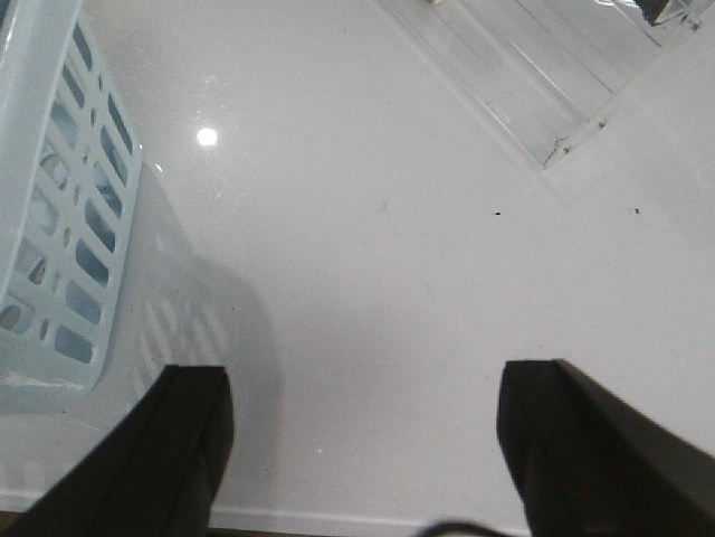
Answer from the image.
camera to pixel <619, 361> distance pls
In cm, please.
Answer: About 31.6 cm
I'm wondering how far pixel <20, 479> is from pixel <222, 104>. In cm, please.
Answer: About 24.1 cm
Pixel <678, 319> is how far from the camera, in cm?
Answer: About 32.6 cm
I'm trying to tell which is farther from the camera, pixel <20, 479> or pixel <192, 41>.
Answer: Pixel <192, 41>
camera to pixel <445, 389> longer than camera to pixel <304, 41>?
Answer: No
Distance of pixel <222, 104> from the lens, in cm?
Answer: About 36.0 cm
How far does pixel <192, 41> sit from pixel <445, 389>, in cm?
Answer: About 28.0 cm
